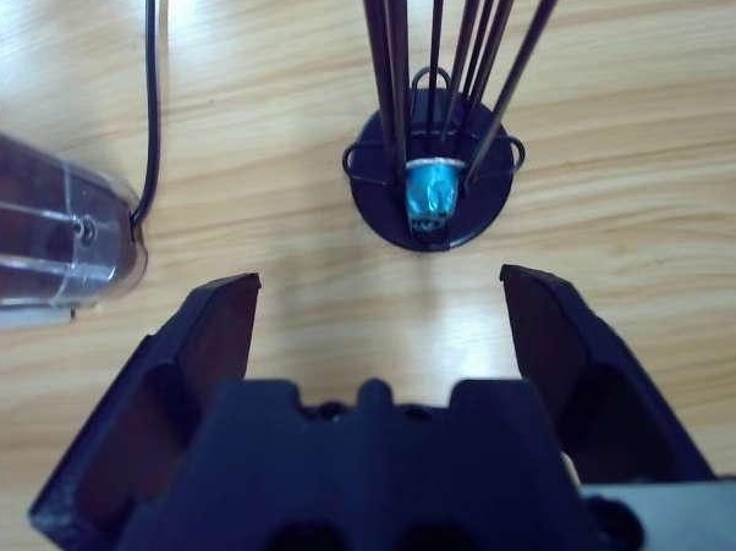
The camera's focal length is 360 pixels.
(1) Determine whether the spot at pixel (695, 224) is located at a distance greater than 4 inches from the camera.
Solution: Yes
(2) Give the depth of the spot at pixel (334, 328) relative to the camera. (in inches)
Solution: 10.2 inches
(3) What's the camera depth reading for the spot at pixel (92, 93) (inches)?
Solution: 11.5 inches
(4) Which of these is closer to the viewer: the spot at pixel (430, 188) or the spot at pixel (652, 420)?
Solution: The spot at pixel (652, 420)
(5) Quick one: depth of the spot at pixel (312, 16) (inches)?
Solution: 10.8 inches
(6) Give me the range from the camera to the spot at pixel (484, 541). (in inches)
Solution: 1.5 inches
